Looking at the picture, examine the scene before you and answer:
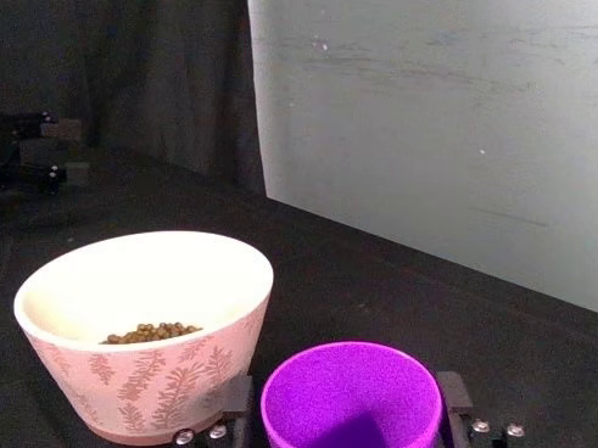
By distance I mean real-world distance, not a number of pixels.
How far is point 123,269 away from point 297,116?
69.4 centimetres

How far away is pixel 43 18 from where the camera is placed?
2.597 ft

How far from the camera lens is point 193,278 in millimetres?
328

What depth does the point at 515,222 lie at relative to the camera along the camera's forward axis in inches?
27.46

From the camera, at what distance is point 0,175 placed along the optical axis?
1.246 feet

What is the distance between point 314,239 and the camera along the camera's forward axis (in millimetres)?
499

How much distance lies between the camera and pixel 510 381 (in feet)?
0.993

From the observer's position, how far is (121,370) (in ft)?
0.698

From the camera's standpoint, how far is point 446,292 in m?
0.398

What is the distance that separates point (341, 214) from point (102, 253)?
67.0 centimetres

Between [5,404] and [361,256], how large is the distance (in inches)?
11.83

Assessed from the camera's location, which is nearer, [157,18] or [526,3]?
[526,3]

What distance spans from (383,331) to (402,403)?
20.3 centimetres

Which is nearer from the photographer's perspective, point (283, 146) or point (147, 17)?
point (147, 17)

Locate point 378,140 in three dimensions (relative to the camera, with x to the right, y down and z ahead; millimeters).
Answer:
(139, -146, 832)

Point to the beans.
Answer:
(152, 335)

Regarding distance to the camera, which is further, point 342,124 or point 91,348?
point 342,124

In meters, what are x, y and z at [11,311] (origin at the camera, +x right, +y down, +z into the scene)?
(-0.223, 0.068, 0.377)
